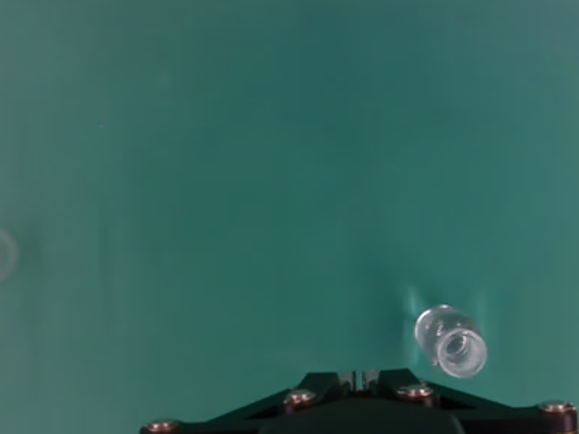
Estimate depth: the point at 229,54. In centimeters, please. Around 55.5 centimeters.
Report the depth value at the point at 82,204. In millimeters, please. Around 565 millimeters.
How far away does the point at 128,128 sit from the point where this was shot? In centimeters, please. Around 56.0 centimeters.
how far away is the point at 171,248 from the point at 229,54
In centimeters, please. Around 16.6 centimeters.
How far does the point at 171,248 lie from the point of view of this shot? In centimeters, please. Around 56.4 centimeters.
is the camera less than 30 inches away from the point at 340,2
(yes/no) Yes.
